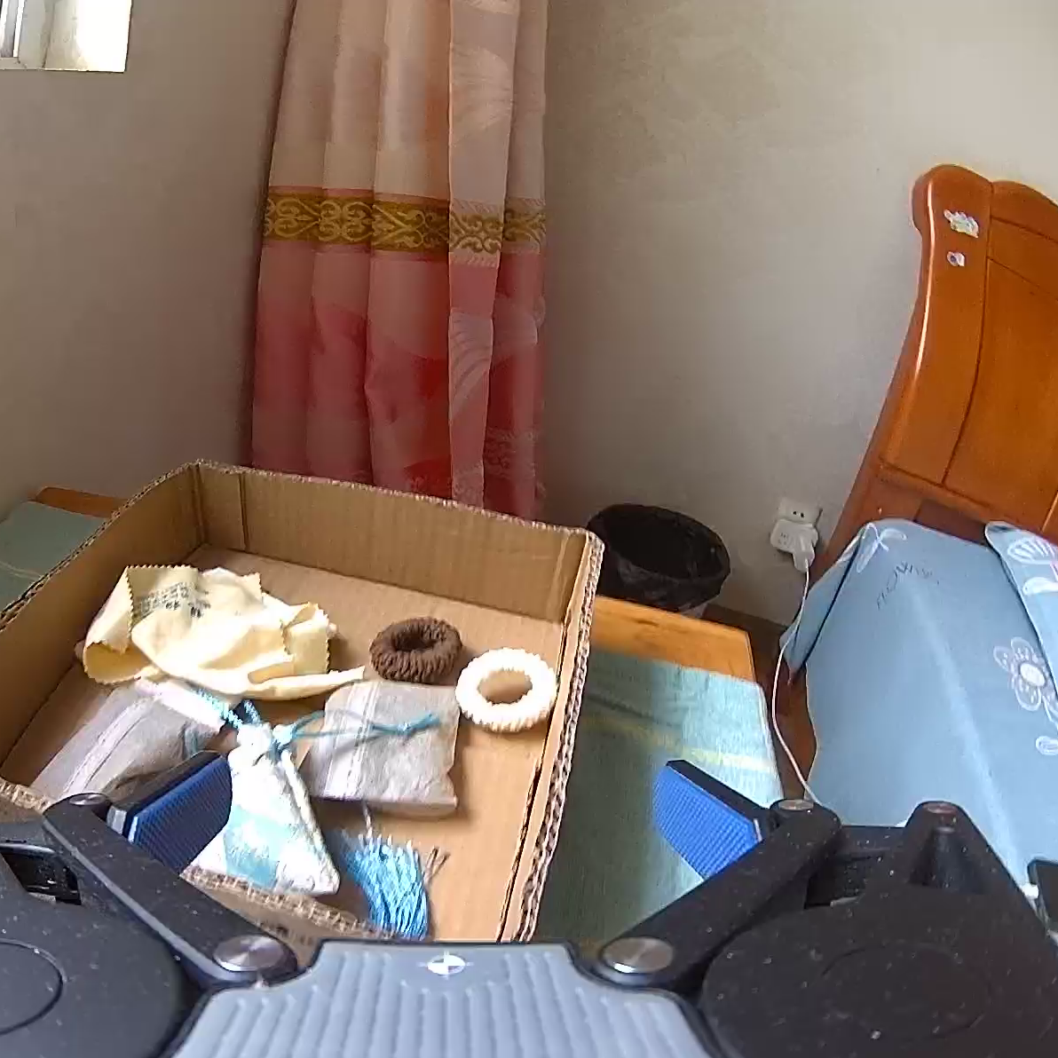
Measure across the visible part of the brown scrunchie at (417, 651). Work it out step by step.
Real size ~ 5.0 cm
Edges: (369, 651), (465, 651)
Size in pixels = 465 - 369 = 96 px
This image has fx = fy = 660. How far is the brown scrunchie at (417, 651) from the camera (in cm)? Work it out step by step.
Distance from the camera = focal length * real size / size in pixels = 660 * 5.0 / 96 = 34.4 cm
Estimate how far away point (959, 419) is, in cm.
78.3
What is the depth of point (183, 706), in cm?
28.7
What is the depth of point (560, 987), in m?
0.053
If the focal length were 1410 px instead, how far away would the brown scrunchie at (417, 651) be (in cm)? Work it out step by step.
Distance from the camera = focal length * real size / size in pixels = 1410 * 5.0 / 96 = 73.4 cm
